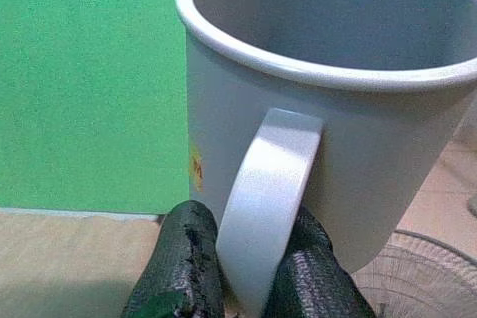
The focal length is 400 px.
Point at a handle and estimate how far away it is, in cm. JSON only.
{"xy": [266, 196], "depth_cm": 6.7}
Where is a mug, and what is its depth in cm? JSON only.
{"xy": [377, 98], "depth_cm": 7.8}
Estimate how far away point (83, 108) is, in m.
0.35
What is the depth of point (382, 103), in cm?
7.9
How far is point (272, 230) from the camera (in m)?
0.07
